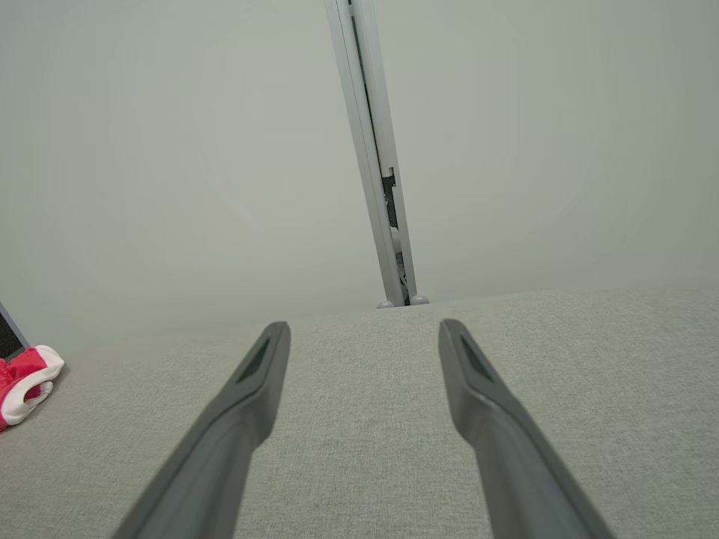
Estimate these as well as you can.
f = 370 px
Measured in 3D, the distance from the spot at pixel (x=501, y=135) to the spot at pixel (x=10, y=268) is 108.5 centimeters.
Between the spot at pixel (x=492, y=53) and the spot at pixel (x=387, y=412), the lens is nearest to the spot at pixel (x=387, y=412).
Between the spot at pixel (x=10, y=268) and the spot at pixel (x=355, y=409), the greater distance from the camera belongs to the spot at pixel (x=10, y=268).
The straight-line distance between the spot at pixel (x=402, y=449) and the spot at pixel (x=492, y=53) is 58.4 centimeters.
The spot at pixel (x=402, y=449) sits 25.2 centimeters from the camera.
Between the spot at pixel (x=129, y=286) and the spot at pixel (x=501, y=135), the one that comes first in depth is the spot at pixel (x=501, y=135).
